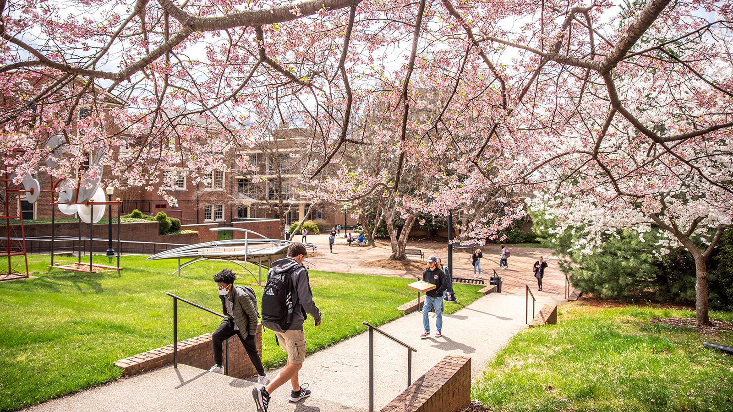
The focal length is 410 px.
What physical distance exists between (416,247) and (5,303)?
29639 millimetres

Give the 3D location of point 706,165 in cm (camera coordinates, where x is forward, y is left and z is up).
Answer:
(923, -765, 91)

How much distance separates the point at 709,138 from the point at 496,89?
14.0 ft

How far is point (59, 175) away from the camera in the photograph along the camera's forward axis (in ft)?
23.9

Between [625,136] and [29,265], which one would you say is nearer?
[625,136]

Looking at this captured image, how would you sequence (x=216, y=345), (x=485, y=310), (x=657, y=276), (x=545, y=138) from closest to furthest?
(x=216, y=345)
(x=545, y=138)
(x=485, y=310)
(x=657, y=276)

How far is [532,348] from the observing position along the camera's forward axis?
776 centimetres

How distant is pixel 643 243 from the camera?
1421 cm

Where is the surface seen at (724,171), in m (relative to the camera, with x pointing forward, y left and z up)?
(8.84, -7.70, 0.73)

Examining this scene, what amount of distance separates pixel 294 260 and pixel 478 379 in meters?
3.87

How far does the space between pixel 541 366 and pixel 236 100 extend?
6579mm

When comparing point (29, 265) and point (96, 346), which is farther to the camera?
point (29, 265)

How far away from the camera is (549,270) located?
2489 cm

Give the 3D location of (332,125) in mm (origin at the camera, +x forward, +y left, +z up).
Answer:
(9398, 771, 1841)

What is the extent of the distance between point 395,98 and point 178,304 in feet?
21.1

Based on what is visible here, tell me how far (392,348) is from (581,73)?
6266 mm

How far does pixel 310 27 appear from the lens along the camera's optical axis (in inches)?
246

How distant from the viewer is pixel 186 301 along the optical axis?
5387 mm

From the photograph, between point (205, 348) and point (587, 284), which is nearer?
point (205, 348)

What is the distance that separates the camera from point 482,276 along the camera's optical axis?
847 inches

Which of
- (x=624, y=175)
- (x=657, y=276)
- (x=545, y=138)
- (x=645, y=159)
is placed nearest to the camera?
(x=624, y=175)

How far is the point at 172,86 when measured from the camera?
20.4 feet

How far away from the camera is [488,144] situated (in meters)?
8.51
